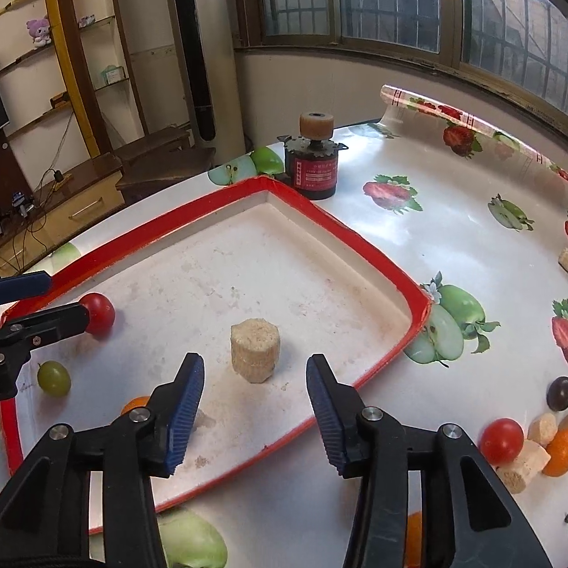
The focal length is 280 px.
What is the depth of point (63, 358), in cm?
18.8
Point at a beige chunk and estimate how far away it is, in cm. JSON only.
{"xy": [255, 350], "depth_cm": 14.6}
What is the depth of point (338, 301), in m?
0.202
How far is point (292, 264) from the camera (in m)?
0.229
